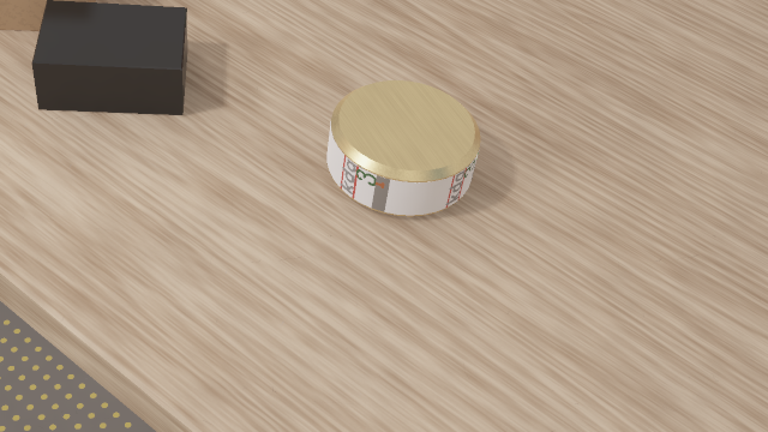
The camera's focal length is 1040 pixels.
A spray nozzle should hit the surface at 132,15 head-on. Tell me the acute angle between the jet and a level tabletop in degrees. About 90 deg.
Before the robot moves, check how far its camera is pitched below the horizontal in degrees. About 45 deg.
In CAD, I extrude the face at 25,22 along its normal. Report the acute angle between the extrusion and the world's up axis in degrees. About 90 deg.
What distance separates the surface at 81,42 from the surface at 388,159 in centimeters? About 19.2 cm.
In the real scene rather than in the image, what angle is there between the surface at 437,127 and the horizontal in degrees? About 0 deg.
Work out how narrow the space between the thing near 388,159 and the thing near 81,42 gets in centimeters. About 8.9 cm.
